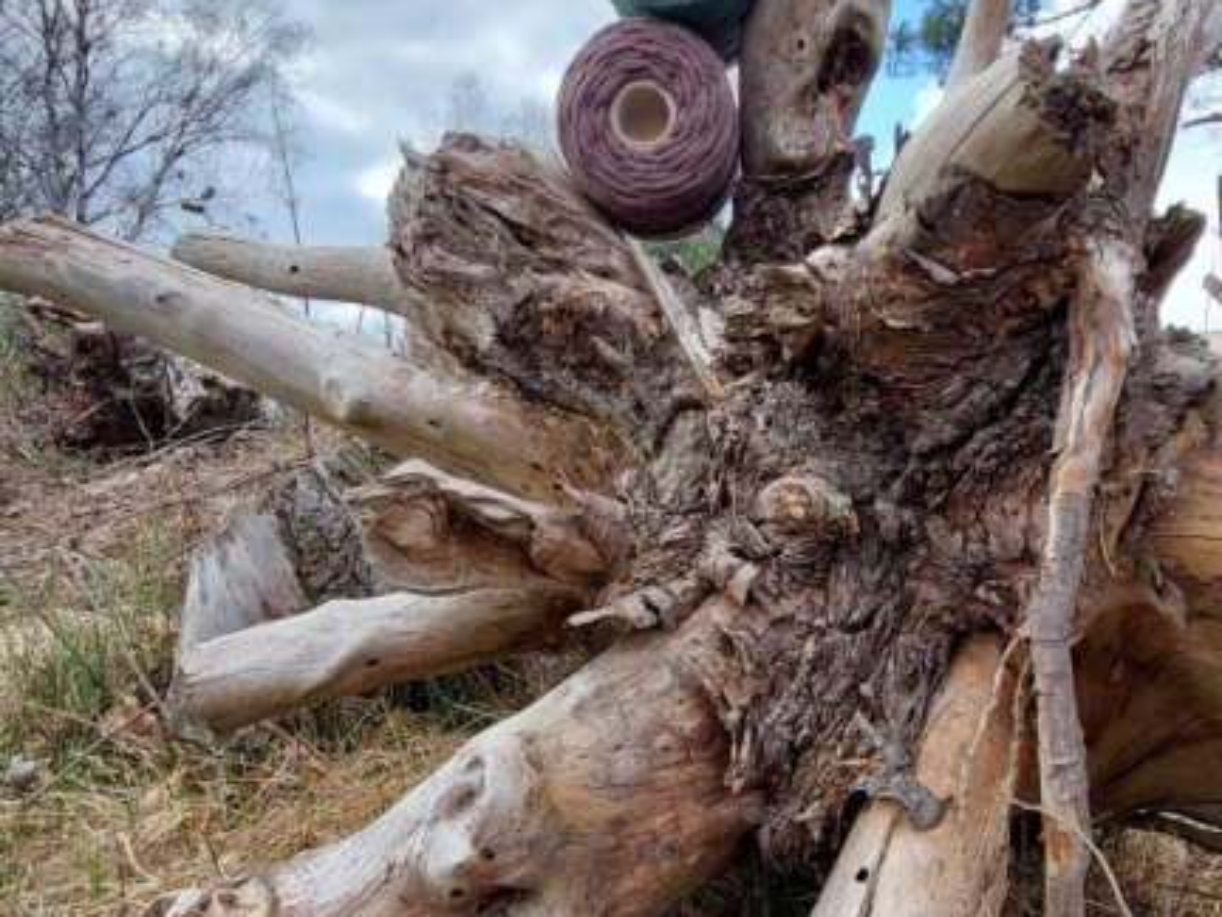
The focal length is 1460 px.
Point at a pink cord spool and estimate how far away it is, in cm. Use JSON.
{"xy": [649, 128], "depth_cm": 84.4}
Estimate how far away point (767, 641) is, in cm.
66.0
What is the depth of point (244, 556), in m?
1.039
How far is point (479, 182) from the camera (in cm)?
79.6
